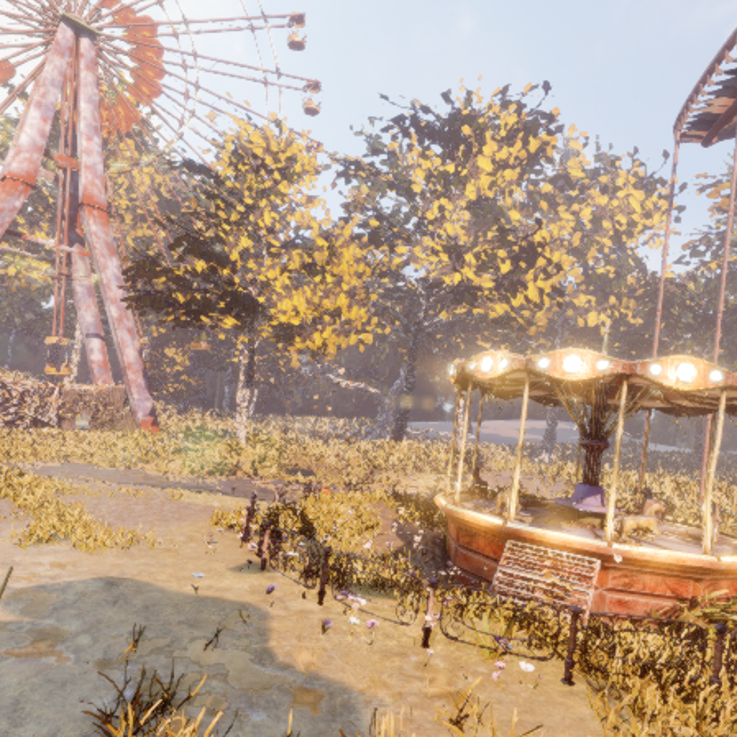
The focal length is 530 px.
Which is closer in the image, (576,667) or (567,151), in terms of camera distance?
(576,667)

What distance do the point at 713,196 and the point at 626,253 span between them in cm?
2258

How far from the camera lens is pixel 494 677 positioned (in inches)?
250

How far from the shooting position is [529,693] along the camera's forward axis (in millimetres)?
6441

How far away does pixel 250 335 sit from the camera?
3237 cm

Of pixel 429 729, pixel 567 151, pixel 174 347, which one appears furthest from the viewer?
pixel 567 151

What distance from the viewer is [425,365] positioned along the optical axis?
2580 inches

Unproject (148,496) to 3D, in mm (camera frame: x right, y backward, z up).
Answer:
(-6861, -16023, -4060)

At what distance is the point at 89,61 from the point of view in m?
36.8

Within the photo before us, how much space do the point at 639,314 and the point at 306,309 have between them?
50387 mm

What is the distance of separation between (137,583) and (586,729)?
711cm

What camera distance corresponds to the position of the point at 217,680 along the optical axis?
19.2ft

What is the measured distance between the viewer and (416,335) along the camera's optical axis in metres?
46.3

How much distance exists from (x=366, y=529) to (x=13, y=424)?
29491 mm

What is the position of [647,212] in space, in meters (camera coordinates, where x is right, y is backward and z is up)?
(29.31, -57.13, 16.03)

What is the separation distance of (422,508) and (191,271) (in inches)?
762

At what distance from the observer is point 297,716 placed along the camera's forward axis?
209 inches

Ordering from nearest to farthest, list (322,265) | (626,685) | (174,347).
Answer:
(626,685), (322,265), (174,347)

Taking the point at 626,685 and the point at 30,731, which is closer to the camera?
the point at 30,731

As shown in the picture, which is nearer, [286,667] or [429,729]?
[429,729]

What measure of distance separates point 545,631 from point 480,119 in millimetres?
45191

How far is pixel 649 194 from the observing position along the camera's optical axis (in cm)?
6113

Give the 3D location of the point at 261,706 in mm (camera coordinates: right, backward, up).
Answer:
(-1158, -5396, -3691)
